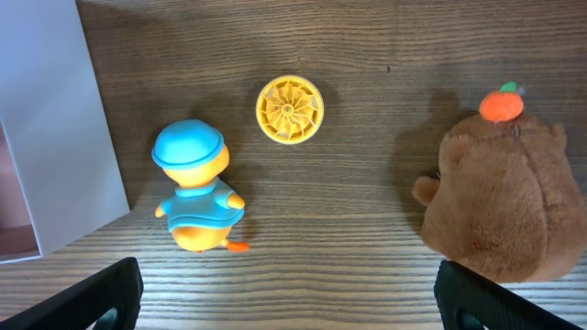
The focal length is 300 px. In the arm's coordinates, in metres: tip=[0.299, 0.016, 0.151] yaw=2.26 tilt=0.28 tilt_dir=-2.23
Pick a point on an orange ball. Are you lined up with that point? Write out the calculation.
Orange ball: at (502, 104)
Spot straight below the gripper: (303, 175)
Error right in the picture ≈ 0.129 m
Error up in the picture ≈ 0.059 m
Picture right, in the arm's axes = (cos(yaw), sin(yaw)) = (cos(2.26), sin(2.26)) = (-0.636, 0.772)
Picture up, in the arm's axes = (-sin(yaw), cos(yaw)) = (-0.772, -0.636)
Move = error right × picture right + error up × picture up = 0.129 × (-0.636, 0.772) + 0.059 × (-0.772, -0.636) = (-0.128, 0.062) m
Target = tip + move = (0.299, 0.016) + (-0.128, 0.062) = (0.171, 0.078) m
Distance to move = √((-0.128)² + 0.062²) = 0.142 m
Lined up (within 0.02 m)? 0.142 ≥ 0.02, so no
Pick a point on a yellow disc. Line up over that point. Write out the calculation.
Yellow disc: at (290, 104)
Spot straight below the gripper: (303, 175)
Error right in the picture ≈ -0.010 m
Error up in the picture ≈ 0.059 m
Picture right, in the arm's axes = (cos(yaw), sin(yaw)) = (cos(2.26), sin(2.26)) = (-0.636, 0.772)
Picture up, in the arm's axes = (-sin(yaw), cos(yaw)) = (-0.772, -0.636)
Move = error right × picture right + error up × picture up = -0.010 × (-0.636, 0.772) + 0.059 × (-0.772, -0.636) = (-0.039, -0.045) m
Target = tip + move = (0.299, 0.016) + (-0.039, -0.045) = (0.260, -0.029) m
Distance to move = √((-0.039)² + (-0.045)²) = 0.060 m
Lined up already (within 0.02 m)? 0.060 ≥ 0.02, so no
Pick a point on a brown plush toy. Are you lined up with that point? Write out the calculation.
Brown plush toy: at (504, 225)
Spot straight below the gripper: (303, 175)
Error right in the picture ≈ 0.120 m
Error up in the picture ≈ -0.012 m
Picture right, in the arm's axes = (cos(yaw), sin(yaw)) = (cos(2.26), sin(2.26)) = (-0.636, 0.772)
Picture up, in the arm's axes = (-sin(yaw), cos(yaw)) = (-0.772, -0.636)
Move = error right × picture right + error up × picture up = 0.120 × (-0.636, 0.772) + (-0.012) × (-0.772, -0.636) = (-0.067, 0.100) m
Target = tip + move = (0.299, 0.016) + (-0.067, 0.100) = (0.232, 0.116) m
Distance to move = √((-0.067)² + 0.100²) = 0.120 m
Lined up (within 0.02 m)? 0.120 ≥ 0.02, so no
